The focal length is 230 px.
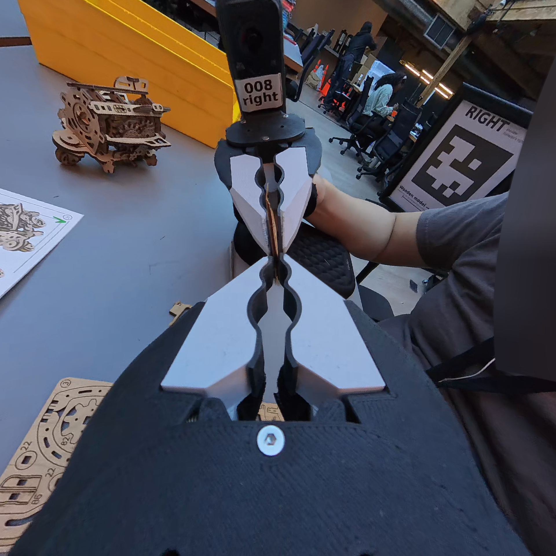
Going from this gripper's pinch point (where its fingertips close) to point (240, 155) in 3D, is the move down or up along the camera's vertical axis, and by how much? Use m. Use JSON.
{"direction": "up", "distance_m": 0.090}

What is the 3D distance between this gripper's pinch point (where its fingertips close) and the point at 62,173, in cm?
25.9

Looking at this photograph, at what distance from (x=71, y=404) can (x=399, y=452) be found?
18.0 centimetres

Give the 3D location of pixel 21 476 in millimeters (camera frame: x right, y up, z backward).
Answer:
(-128, -99, -117)

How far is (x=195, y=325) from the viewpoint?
0.08 m

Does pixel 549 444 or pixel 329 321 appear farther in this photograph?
pixel 549 444

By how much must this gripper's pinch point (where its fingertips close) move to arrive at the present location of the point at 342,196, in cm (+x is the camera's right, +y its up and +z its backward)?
(10.2, 11.3, -21.1)

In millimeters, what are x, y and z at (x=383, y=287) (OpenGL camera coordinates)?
(858, -74, -1890)

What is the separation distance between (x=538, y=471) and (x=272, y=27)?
413mm

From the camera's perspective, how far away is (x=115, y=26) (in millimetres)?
303

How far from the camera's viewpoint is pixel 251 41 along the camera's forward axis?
0.17 meters

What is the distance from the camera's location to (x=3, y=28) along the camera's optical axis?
0.36 metres

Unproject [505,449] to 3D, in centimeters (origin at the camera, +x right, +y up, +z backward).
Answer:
(21.3, -16.1, -21.9)

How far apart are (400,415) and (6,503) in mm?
181

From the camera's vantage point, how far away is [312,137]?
203mm

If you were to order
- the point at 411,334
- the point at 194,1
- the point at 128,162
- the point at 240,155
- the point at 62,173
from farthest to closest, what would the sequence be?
the point at 194,1 > the point at 411,334 > the point at 128,162 > the point at 62,173 > the point at 240,155

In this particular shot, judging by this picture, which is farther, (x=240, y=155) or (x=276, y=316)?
(x=276, y=316)

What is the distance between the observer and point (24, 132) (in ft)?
0.83

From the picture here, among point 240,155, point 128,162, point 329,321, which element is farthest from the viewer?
point 128,162

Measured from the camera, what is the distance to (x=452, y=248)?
1.156 feet

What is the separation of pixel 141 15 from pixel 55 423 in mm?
659

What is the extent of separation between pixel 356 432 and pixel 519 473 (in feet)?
0.95

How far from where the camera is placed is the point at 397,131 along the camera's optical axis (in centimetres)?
307.3

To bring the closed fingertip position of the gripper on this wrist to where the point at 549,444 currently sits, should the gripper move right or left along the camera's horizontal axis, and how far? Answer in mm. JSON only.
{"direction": "right", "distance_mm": 234}

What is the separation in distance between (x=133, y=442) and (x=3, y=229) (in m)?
0.24

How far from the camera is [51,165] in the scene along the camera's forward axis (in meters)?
0.24

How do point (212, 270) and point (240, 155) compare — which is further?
point (212, 270)
